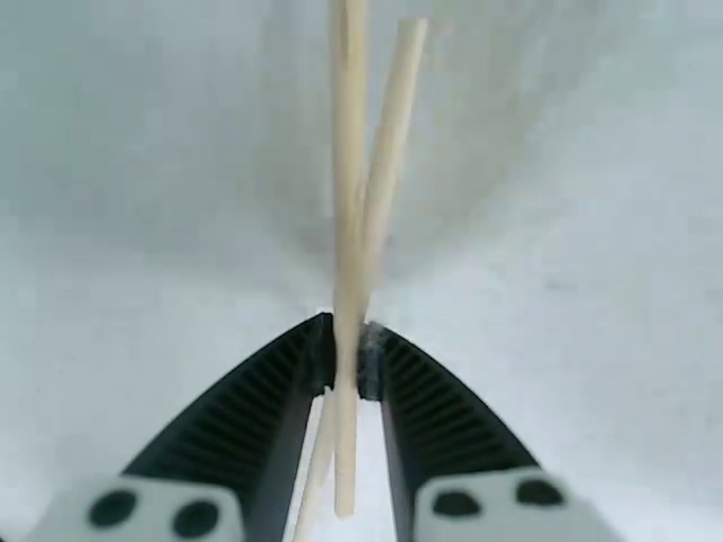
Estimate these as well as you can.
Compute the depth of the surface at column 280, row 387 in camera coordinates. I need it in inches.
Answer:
About 4.2 inches from the camera.
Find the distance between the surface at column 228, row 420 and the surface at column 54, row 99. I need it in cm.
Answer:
That's roughly 8.1 centimetres.
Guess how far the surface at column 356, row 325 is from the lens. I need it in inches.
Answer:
Somewhere near 5.4 inches.
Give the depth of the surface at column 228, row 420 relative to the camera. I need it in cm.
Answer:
Roughly 9.7 centimetres.
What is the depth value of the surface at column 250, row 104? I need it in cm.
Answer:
11.4 centimetres.
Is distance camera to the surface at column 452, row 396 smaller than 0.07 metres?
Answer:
No
